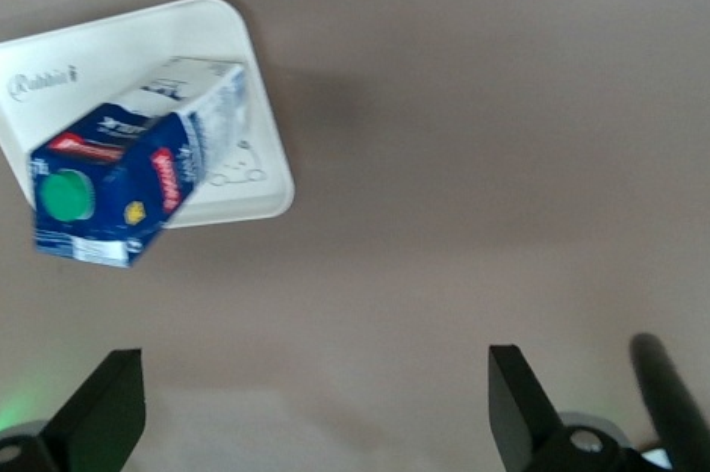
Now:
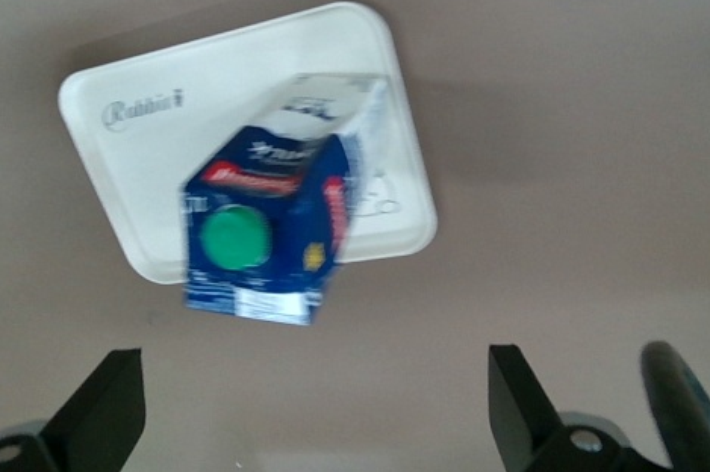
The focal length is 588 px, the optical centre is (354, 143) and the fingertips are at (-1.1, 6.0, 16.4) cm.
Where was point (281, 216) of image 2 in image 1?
[101, 179]
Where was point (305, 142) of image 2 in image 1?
[149, 119]
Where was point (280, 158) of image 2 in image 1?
[124, 131]
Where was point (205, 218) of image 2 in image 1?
[44, 179]
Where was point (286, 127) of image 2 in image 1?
[138, 105]
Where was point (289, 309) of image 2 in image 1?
[113, 254]
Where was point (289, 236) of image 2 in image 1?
[109, 196]
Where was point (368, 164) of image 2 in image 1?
[213, 138]
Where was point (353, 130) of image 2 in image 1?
[193, 109]
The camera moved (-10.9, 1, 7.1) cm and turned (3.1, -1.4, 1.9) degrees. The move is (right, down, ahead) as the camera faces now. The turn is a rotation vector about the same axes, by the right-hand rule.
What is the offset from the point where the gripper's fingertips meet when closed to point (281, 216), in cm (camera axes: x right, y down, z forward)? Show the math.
Same point in image 1: (101, 179)
Lens distortion: small
Corrected for the turn = (101, 179) rotated by (-3.1, 1.4, -1.9) degrees = (118, 219)
Disparity in x = 118 - 281 = -163 px
Pixels from centre = 118 - 354 = -236 px
Depth = (focal length × move right - pixels from centre × move ahead) / disparity = (588 × (-10.9) - (-236) × 7.1) / (-163) = (-6409.2 - (-1675.6)) / (-163) = -4733.6 / (-163) = 29.0 cm
Right of the camera = (x - centre x) × depth / focal length = (281 - 354) × 29.0 / 588 = -3.6 cm
Down from the camera = (y - centre y) × depth / focal length = (216 - 143) × 29.0 / 588 = 3.6 cm
Offset = (right, down, depth) - fingertips = (-3.6, 3.6, 29.0) - (-1.1, 6.0, 16.4) = (-2.5, -2.4, 12.6) cm
Between the fingers? no
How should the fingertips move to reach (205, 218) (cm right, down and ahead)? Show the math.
Same point in image 1: (44, 179)
Lens distortion: small
Corrected for the turn = (44, 179) rotated by (-3.1, 1.4, -1.9) degrees = (62, 220)
Disparity in x = 62 - 205 = -143 px
Pixels from centre = 62 - 354 = -292 px
Depth = (focal length × move right - pixels from centre × move ahead) / disparity = (588 × (-10.9) - (-292) × 7.1) / (-143) = (-6409.2 - (-2073.2)) / (-143) = -4336 / (-143) = 30.3 cm
Right of the camera = (x - centre x) × depth / focal length = (205 - 354) × 30.3 / 588 = -7.7 cm
Down from the camera = (y - centre y) × depth / focal length = (218 - 143) × 30.3 / 588 = 3.9 cm
Offset = (right, down, depth) - fingertips = (-7.7, 3.9, 30.3) - (-1.1, 6.0, 16.4) = (-6.6, -2.1, 13.9) cm
Between the fingers? no
